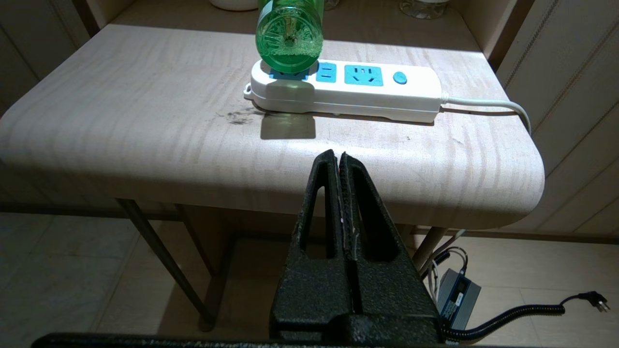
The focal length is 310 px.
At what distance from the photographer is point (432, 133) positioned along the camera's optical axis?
283mm

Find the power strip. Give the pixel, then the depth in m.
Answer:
[367,94], 0.270 m

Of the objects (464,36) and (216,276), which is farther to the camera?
(216,276)

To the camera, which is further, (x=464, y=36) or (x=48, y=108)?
(x=464, y=36)

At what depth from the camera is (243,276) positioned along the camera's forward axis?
1.09 m

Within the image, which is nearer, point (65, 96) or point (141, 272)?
point (65, 96)

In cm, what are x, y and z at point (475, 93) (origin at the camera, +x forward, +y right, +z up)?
(32.8, 17.3, 8.7)

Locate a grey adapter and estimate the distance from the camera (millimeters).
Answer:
[457,292], 1003 millimeters

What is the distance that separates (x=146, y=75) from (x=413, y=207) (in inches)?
11.68

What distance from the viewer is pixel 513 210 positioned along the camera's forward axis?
0.874ft

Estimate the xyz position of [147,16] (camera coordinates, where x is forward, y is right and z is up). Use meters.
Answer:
(0.412, -0.219, 0.213)

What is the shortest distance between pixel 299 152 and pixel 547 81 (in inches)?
25.39

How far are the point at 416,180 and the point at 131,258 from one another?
117.6cm

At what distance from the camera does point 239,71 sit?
33.4 cm

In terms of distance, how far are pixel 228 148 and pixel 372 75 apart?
143 mm

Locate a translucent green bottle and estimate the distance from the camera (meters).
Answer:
(289, 32), 0.194 meters

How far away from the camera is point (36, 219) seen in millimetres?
1225

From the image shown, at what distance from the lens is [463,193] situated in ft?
0.86

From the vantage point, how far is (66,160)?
10.72 inches

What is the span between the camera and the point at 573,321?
0.99 m
